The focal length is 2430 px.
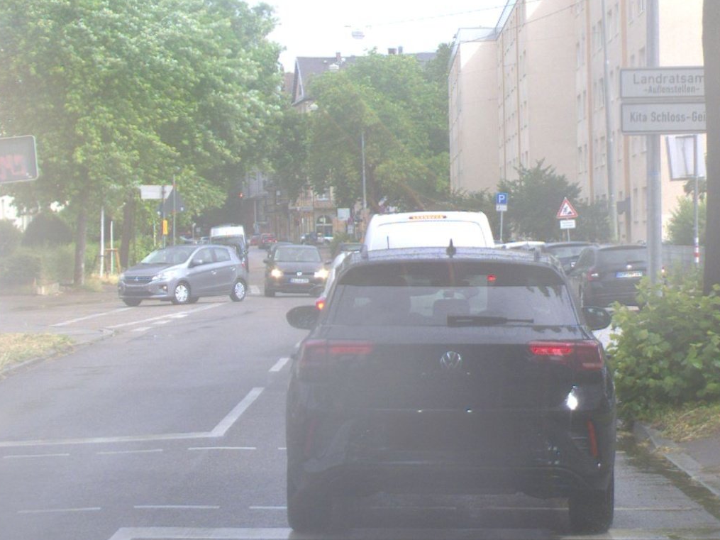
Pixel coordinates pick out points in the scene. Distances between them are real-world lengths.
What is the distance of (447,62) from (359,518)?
48.1 ft

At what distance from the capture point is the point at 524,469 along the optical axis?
1230 cm

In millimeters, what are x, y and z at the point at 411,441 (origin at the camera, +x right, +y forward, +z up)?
(254, 11948, -838)

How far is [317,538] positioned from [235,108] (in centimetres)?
6510

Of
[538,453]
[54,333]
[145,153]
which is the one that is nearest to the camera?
[538,453]

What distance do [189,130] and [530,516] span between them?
6652 cm

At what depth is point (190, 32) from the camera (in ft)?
245

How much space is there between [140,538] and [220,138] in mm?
64480

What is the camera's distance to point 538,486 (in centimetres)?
1235

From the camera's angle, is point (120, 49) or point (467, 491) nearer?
point (467, 491)

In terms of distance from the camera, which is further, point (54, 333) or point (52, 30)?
point (52, 30)

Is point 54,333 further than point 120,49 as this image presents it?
No

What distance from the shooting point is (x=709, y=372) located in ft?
65.4

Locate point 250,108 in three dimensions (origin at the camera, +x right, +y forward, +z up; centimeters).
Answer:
(-345, 7714, 509)

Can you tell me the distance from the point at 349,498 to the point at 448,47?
14.5 m

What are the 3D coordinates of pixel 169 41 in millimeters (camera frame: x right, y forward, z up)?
(-5822, 74558, 6937)

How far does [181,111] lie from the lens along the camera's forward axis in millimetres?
75678

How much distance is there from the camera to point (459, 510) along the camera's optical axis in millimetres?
12326

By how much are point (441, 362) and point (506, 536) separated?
1.03 meters

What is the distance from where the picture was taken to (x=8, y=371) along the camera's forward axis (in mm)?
30119

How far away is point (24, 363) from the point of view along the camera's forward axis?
31.6 m

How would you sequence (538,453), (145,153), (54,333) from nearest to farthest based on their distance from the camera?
(538,453)
(54,333)
(145,153)

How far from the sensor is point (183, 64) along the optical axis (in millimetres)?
74780
